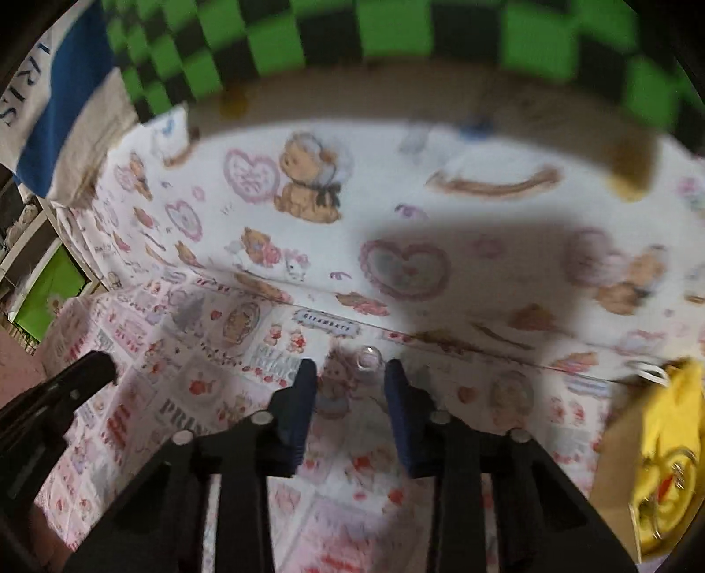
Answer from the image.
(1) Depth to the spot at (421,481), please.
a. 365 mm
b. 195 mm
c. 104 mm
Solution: c. 104 mm
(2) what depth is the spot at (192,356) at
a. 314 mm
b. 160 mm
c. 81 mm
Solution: b. 160 mm
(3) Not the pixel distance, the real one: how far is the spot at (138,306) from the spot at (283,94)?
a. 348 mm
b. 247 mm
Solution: b. 247 mm
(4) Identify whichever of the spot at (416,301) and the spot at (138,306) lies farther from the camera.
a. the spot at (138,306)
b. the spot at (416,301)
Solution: a. the spot at (138,306)
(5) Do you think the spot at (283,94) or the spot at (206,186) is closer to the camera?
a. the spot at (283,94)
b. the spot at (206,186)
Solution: a. the spot at (283,94)
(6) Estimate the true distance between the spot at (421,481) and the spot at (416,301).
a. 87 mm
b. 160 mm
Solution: a. 87 mm
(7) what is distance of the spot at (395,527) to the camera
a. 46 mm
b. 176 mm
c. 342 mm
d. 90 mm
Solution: d. 90 mm
